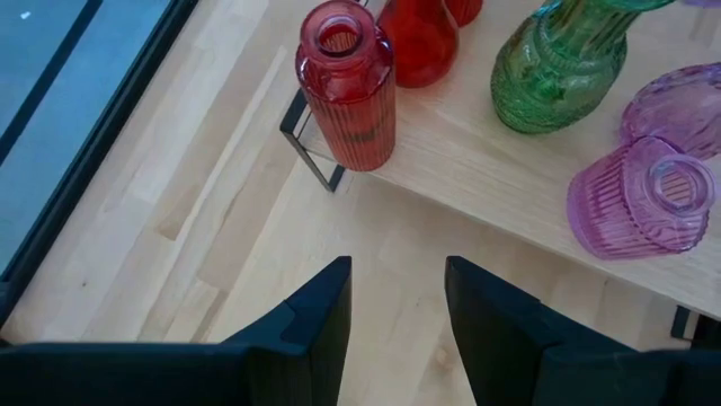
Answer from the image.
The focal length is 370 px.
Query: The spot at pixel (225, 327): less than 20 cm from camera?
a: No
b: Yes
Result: a
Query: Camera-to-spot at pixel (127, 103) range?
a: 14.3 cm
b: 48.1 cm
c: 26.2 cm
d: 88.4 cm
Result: b
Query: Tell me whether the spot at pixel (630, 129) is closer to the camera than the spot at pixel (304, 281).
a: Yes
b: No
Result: a
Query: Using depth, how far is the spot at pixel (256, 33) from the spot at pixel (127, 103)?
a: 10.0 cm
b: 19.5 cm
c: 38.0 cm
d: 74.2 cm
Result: b
